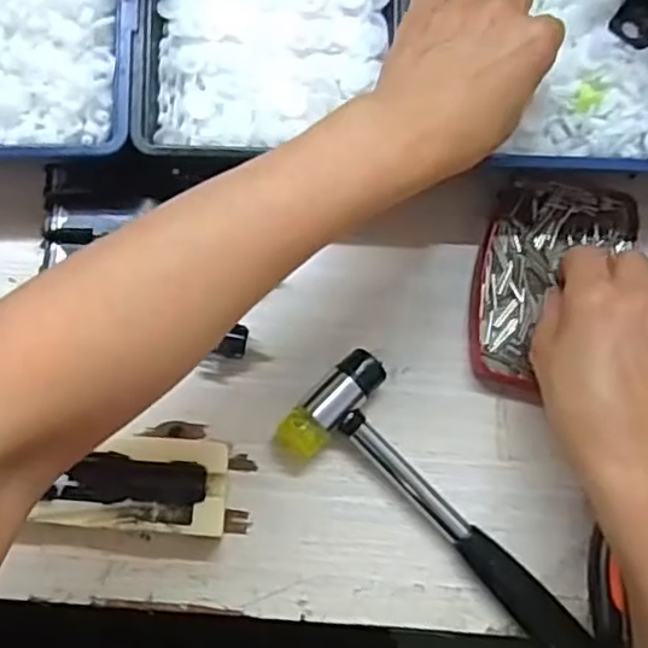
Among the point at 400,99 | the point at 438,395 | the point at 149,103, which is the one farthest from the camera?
the point at 438,395

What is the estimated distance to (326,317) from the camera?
395mm

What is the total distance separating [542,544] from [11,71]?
369mm

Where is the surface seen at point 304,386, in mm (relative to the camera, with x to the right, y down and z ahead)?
(-12, 34, 386)

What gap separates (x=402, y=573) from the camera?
14.53 inches

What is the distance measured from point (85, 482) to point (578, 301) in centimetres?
25.0

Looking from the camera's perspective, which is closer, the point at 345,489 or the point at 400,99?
the point at 400,99

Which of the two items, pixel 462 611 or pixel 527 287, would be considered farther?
pixel 527 287

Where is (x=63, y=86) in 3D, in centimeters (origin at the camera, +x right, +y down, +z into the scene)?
(-13.5, -12.3, 34.2)

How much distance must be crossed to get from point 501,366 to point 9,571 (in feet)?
0.911

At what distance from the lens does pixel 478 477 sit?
0.385 meters

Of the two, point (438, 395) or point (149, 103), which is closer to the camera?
point (149, 103)

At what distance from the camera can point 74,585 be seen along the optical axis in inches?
13.77

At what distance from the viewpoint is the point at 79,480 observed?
1.110ft

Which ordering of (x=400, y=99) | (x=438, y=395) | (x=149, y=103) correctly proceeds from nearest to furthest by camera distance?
(x=400, y=99) < (x=149, y=103) < (x=438, y=395)

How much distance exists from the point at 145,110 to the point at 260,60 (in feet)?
0.222

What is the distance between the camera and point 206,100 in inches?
14.37

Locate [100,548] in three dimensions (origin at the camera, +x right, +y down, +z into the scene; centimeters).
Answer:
(-11.6, 11.6, 35.8)

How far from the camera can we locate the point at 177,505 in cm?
35.5

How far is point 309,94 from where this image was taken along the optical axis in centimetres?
36.9

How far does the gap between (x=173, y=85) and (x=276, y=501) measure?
229 mm

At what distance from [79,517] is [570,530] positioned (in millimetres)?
247

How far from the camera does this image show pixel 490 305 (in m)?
0.402
